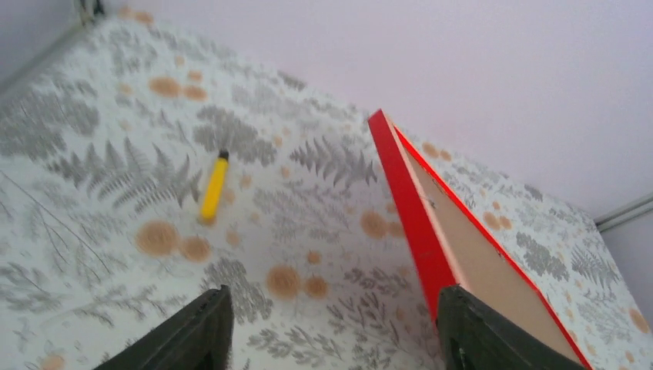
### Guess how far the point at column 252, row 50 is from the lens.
58.8 cm from the camera.

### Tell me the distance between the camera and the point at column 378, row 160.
About 59.0 cm.

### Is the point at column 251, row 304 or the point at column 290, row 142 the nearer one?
Looks like the point at column 251, row 304.

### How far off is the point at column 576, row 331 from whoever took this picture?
55.9 cm, roughly.

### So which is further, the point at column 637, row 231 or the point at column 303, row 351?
The point at column 637, row 231 is further.

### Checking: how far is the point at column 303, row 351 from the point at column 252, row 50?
About 48.8 cm apart.

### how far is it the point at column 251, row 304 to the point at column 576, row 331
55.5 cm

